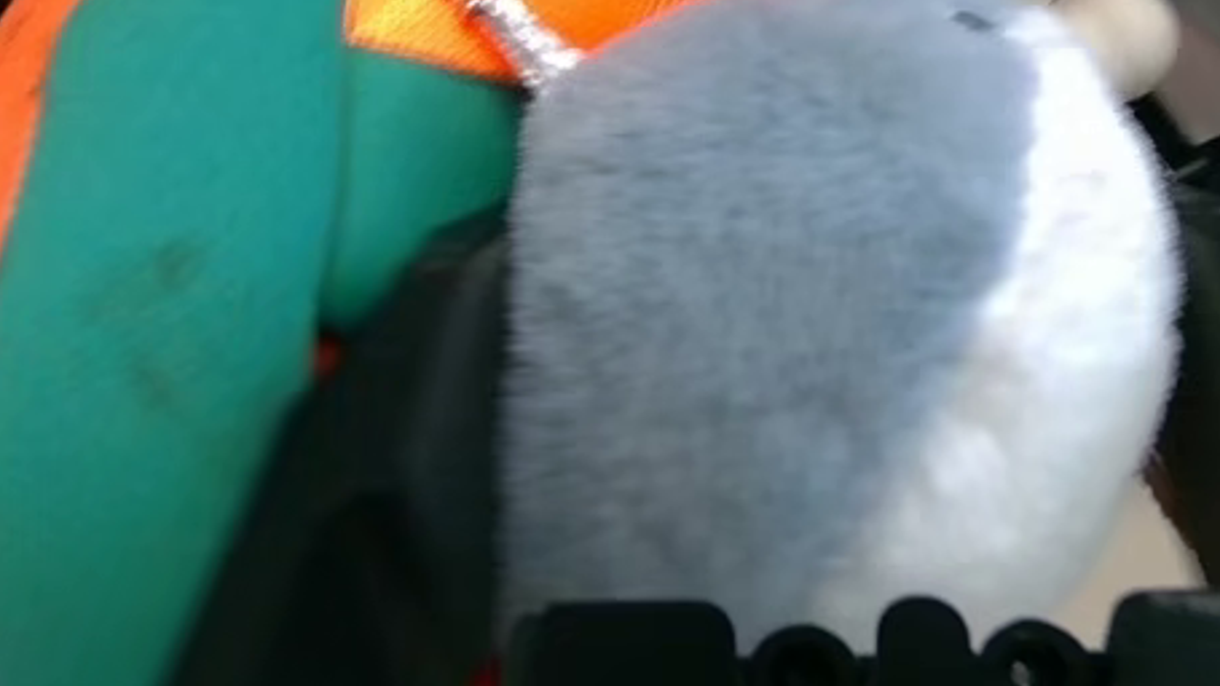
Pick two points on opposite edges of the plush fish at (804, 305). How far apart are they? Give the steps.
Real span ≈ 5.8 cm
Endpoints: (514, 290), (1172, 324)
Span in the image = sqrt((1172 - 514)^2 + (324 - 290)^2) = 659 px
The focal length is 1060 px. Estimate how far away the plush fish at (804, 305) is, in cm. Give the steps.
Distance from the camera = focal length * real span / span in the image = 1060 * 5.8 / 659 = 9.3 cm
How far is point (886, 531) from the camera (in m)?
0.085
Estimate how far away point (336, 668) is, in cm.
7.5
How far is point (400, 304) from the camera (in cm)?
9.4
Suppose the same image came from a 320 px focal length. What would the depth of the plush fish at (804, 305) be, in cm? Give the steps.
Distance from the camera = focal length * real span / span in the image = 320 * 5.8 / 659 = 2.8 cm
